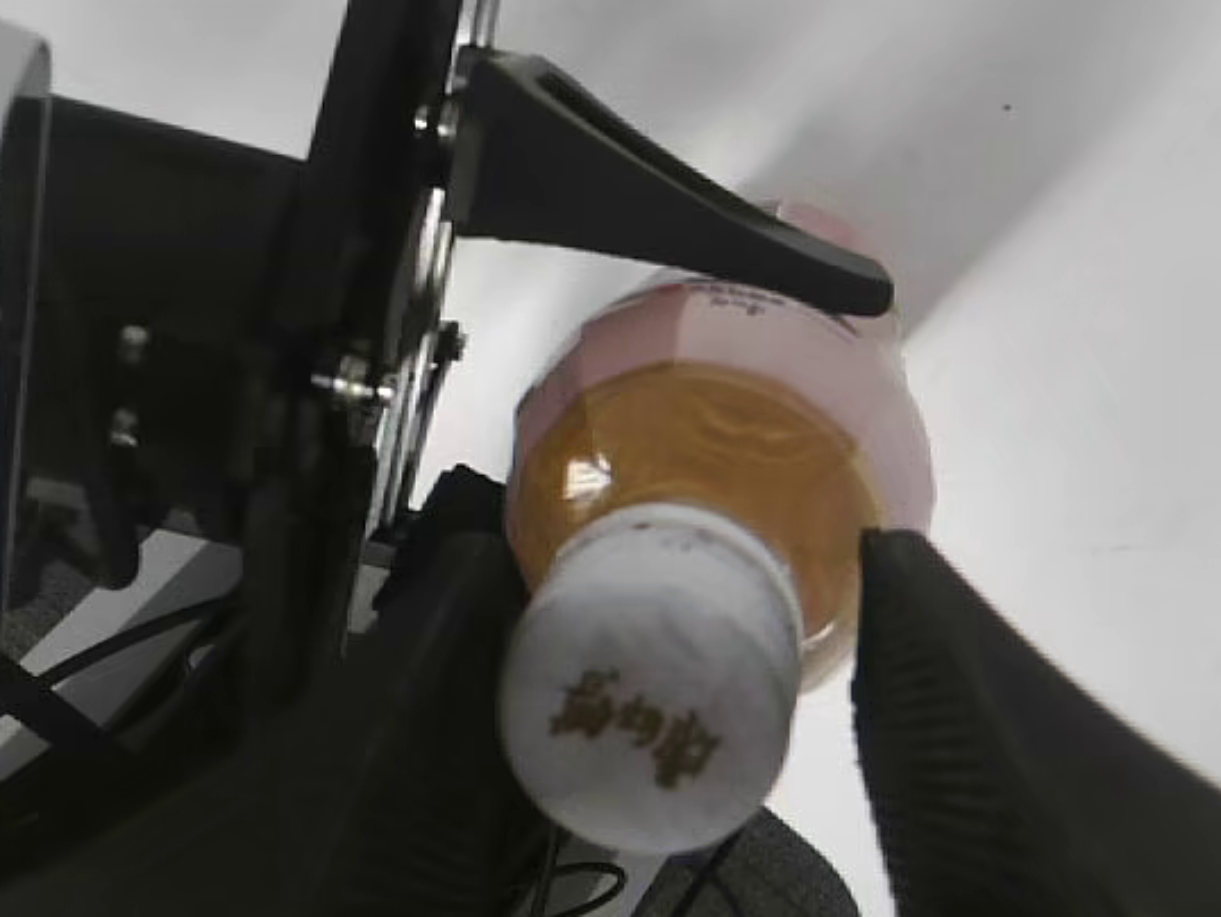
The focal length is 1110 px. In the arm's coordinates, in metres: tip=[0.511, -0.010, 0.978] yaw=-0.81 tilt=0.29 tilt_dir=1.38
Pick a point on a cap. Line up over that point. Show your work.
Cap: at (645, 684)
Where the gripper would land: (686, 620)
Offset right in the picture ≈ 0.001 m
Offset up in the picture ≈ 0.005 m, ignoring height (the point only appears below the landing spot because of the viewpoint)
Picture right, in the arm's axes = (cos(yaw), sin(yaw)) = (cos(-0.81), sin(-0.81)) = (0.689, -0.724)
Picture up, in the arm's axes = (-sin(yaw), cos(yaw)) = (0.724, 0.689)
Move = offset right · picture right + offset up · picture up = 0.001 · (0.689, -0.724) + 0.005 · (0.724, 0.689) = (0.004, 0.003) m
Target = tip + move = (0.511, -0.010) + (0.004, 0.003) = (0.515, -0.007) m
Length of the move = √(0.004² + 0.003²) = 0.005 m
Already lined up (within 0.02 m)? 0.005 < 0.02, so yes
